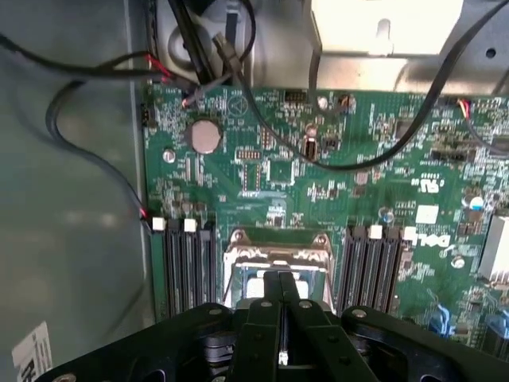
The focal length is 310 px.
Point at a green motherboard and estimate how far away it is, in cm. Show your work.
Pixel: (235, 198)
Edges: (150, 210), (491, 221)
Size in the image = sqrt((491 - 150)^2 + (221 - 210)^2) = 341 px
Actual size ≈ 22.6 cm
Depth = focal length * actual size / size in the image = 310 * 22.6 / 341 = 20.5 cm
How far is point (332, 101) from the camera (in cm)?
18.9
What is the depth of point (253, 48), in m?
0.198
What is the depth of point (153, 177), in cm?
21.0
